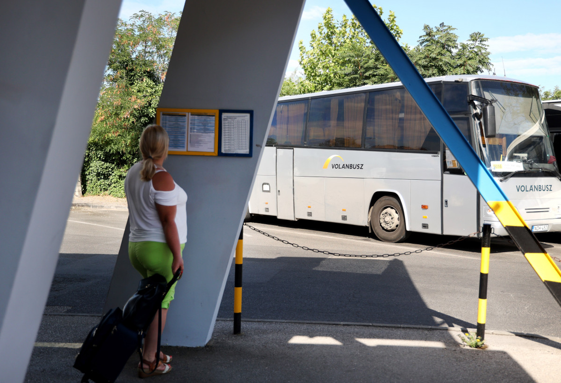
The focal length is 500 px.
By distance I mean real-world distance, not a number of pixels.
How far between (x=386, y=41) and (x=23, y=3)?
2.58 metres

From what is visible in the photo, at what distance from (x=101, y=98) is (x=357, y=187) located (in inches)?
491

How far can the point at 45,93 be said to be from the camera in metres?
2.18

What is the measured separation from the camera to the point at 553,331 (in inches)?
208

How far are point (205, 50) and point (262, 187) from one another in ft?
36.6

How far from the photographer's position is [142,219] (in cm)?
342

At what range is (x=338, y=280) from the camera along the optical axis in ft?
25.1

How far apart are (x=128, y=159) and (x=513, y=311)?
1810 centimetres

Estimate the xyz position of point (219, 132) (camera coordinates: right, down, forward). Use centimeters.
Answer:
(-51, -50, 421)

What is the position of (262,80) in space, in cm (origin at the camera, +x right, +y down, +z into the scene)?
(-15, -92, 411)

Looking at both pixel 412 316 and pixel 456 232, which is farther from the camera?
pixel 456 232

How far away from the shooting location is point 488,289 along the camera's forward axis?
285 inches

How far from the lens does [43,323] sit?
4.98 metres

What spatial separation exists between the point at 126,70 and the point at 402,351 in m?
19.6

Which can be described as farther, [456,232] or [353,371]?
[456,232]

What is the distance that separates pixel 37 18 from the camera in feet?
7.20

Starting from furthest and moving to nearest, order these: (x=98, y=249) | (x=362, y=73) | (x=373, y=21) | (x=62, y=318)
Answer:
(x=362, y=73) > (x=98, y=249) > (x=62, y=318) > (x=373, y=21)

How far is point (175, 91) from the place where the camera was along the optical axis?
421cm

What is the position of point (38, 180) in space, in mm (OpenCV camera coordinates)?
(-1072, -51, 2193)

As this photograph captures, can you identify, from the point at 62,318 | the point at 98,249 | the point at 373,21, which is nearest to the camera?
the point at 373,21

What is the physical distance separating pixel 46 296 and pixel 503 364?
3.56 m

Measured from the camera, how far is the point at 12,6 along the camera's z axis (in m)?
2.18
